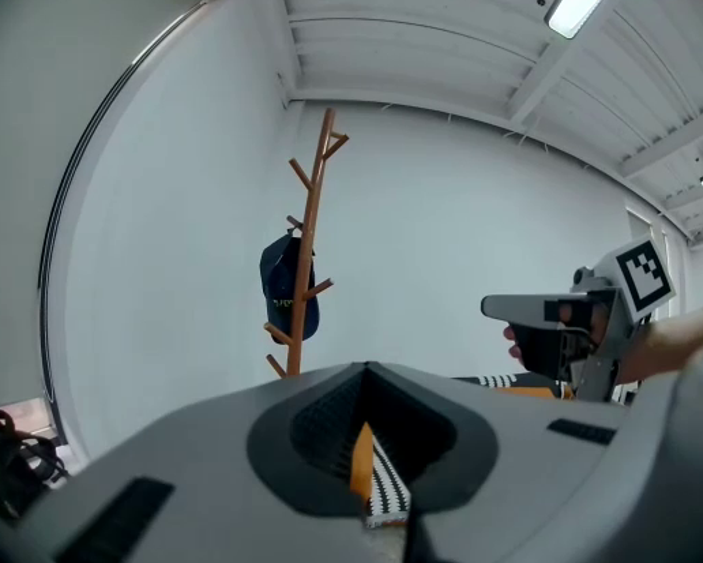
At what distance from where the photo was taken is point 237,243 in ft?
3.871

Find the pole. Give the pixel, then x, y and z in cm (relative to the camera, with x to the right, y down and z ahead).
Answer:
[307,259], at (-10.6, -5.1, 48.2)

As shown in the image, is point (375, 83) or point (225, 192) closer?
point (225, 192)

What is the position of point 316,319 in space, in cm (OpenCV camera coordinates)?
(-8.8, 9.8, 51.8)

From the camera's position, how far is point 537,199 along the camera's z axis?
4.496 feet

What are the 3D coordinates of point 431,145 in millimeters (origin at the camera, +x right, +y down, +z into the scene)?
(665, -1145, 1438)

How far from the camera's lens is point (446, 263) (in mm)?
1359

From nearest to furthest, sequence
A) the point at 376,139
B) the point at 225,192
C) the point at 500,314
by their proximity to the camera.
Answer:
1. the point at 500,314
2. the point at 225,192
3. the point at 376,139

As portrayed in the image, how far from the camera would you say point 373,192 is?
141.7 centimetres

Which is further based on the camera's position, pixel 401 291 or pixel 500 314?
pixel 401 291

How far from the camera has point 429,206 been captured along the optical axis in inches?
54.99

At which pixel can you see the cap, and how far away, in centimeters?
(289, 284), 51.1 centimeters

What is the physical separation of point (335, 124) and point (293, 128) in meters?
0.364

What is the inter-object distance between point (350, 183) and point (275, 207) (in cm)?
58.0

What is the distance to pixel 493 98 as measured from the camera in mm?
1201

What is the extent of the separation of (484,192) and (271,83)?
74.60 inches

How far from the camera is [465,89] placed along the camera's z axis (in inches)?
47.41

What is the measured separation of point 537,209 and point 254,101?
2.407 meters

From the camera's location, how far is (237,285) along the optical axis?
1228 millimetres
